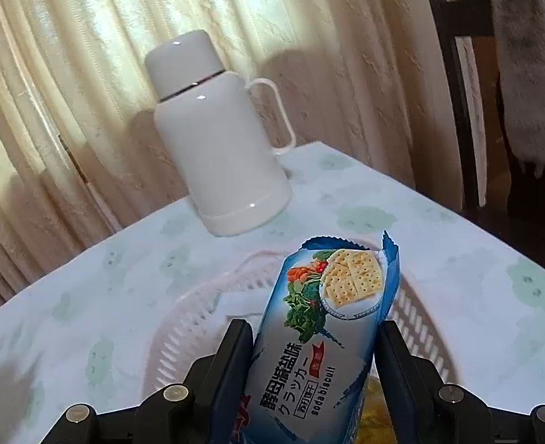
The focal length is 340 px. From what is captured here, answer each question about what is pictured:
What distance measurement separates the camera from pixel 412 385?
7.5 centimetres

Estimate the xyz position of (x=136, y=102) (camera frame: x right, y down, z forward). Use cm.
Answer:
(-39.7, -34.3, 88.2)

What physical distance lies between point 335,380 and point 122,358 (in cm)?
29.3

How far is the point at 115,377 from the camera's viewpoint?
288mm

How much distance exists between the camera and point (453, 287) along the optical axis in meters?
0.232

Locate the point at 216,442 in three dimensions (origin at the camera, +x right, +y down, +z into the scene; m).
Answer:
(-0.015, 0.052, 0.069)

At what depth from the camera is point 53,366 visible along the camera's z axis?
1.112 feet

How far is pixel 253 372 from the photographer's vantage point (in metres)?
0.102

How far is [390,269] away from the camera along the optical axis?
0.116m

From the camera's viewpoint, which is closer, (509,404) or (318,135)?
(509,404)

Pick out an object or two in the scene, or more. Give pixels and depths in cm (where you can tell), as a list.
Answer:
- pale plastic basket (178, 339): 21.6 cm
- blue soda-biscuit pack (315, 351): 10.1 cm
- yellow packet (374, 417)
- white thermos jug (221, 140): 37.2 cm

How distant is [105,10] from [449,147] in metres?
1.168

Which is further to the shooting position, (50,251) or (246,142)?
(50,251)

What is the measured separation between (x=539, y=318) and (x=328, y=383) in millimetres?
184

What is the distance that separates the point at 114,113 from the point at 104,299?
0.620 m

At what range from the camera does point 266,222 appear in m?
0.417

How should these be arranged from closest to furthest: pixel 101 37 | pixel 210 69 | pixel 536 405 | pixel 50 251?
1. pixel 536 405
2. pixel 210 69
3. pixel 101 37
4. pixel 50 251

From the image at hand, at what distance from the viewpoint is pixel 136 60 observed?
31.20 inches
